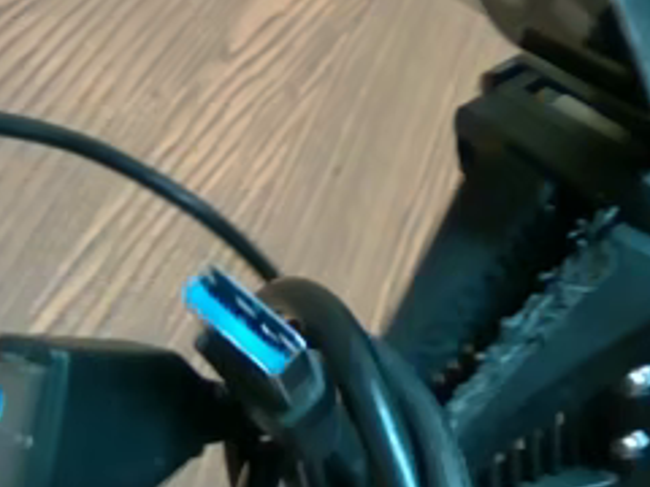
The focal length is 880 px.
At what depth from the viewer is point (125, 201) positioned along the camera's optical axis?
1.727ft

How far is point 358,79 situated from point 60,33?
0.215 metres

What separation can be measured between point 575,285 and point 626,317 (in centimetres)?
1.1

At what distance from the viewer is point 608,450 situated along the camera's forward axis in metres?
0.167

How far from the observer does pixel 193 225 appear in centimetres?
53.5

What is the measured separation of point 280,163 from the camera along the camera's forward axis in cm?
59.8

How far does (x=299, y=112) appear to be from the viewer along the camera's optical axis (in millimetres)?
639

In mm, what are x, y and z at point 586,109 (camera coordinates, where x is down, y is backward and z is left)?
(-28, -179, -54)

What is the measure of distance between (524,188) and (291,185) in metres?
0.427

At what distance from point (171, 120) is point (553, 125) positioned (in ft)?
1.417

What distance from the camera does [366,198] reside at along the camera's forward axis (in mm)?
612

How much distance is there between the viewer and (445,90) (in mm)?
736

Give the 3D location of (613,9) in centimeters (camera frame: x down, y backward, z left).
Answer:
(-3.5, -12.9, -4.3)

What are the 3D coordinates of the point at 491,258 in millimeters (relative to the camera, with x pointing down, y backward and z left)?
(3, -163, -32)

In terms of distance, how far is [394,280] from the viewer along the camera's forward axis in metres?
0.571

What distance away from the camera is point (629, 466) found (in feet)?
0.541

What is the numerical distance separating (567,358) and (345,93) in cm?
54.7

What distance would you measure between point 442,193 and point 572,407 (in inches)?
19.89
